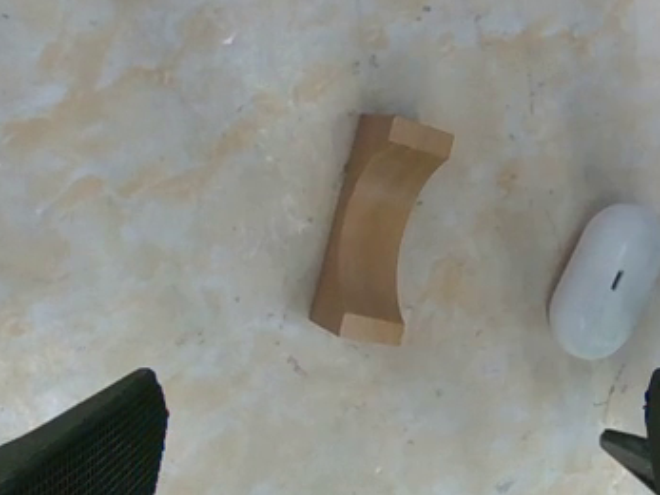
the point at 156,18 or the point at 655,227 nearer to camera Pretty sure it's the point at 156,18.
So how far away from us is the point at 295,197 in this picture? About 11.2in from the camera.
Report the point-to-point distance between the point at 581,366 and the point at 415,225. About 4.3in, straight-line.
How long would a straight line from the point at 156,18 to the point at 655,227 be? I get 8.7in.
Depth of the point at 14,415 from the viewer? About 10.1in.
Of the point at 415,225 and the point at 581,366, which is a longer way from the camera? The point at 581,366.
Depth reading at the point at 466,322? 12.8in or so.
